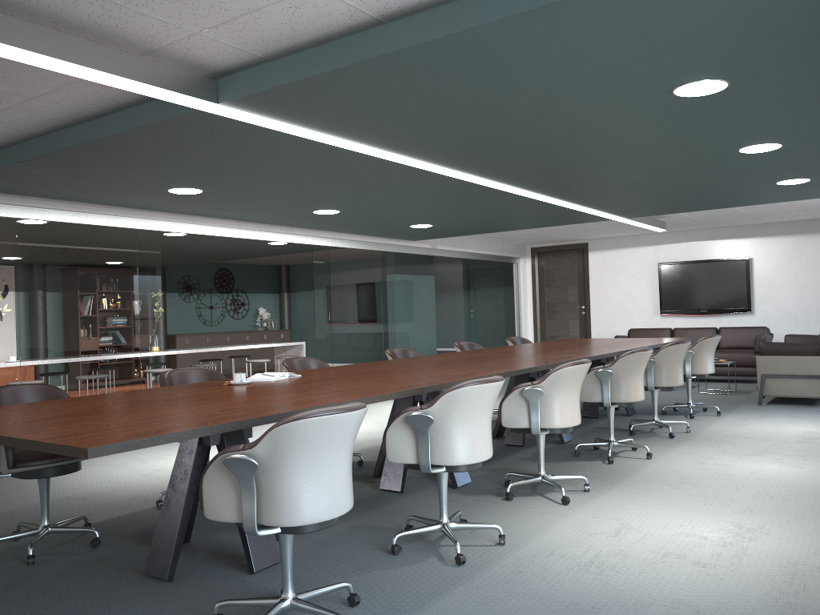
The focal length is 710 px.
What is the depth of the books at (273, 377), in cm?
400.5
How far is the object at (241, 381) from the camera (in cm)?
373.6
